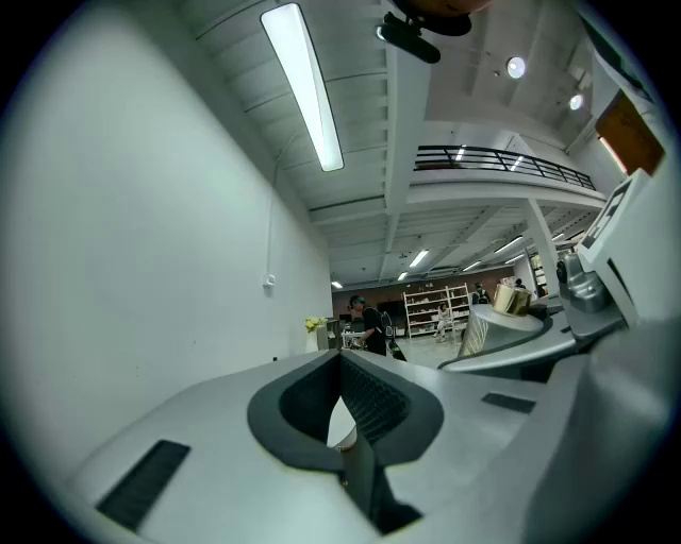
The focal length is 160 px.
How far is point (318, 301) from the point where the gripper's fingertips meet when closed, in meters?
2.052

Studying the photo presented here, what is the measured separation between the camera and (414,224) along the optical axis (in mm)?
2795

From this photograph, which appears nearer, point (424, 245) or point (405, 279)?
point (424, 245)

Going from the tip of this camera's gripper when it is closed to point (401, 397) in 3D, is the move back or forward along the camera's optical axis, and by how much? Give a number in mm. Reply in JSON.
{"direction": "back", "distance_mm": 57}

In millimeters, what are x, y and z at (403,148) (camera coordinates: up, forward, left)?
(1074, 1132, -547)

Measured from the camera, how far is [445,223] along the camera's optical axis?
2803 mm

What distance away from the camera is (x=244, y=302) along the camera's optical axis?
82.1 centimetres

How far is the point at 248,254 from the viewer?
2.975 ft

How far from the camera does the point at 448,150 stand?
6.822 ft

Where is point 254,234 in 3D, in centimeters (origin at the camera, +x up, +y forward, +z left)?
(25.4, 98.4, 56.9)

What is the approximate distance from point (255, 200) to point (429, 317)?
535.4 cm

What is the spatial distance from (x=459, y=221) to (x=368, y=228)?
6.169 feet

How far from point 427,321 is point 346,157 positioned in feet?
16.259

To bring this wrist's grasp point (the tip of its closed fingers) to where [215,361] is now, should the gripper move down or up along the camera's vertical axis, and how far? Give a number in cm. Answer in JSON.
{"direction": "down", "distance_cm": 34.7}

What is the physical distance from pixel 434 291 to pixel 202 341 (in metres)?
5.395

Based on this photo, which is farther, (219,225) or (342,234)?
(342,234)

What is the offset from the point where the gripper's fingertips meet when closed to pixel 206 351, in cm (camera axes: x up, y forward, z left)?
(-28.5, 42.0, 57.7)

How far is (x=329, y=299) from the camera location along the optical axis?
2682mm

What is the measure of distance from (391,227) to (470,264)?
387.2 centimetres

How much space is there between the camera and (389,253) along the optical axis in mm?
3590

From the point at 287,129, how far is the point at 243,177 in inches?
25.73

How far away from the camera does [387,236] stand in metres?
2.956

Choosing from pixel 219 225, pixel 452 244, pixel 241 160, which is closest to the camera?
pixel 219 225

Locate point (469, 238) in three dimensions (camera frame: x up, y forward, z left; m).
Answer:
(0.822, 3.247, -3.136)

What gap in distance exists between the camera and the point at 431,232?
123.50 inches

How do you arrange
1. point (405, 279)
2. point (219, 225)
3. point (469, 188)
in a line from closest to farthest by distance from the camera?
point (219, 225)
point (469, 188)
point (405, 279)

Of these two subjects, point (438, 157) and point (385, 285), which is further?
point (385, 285)
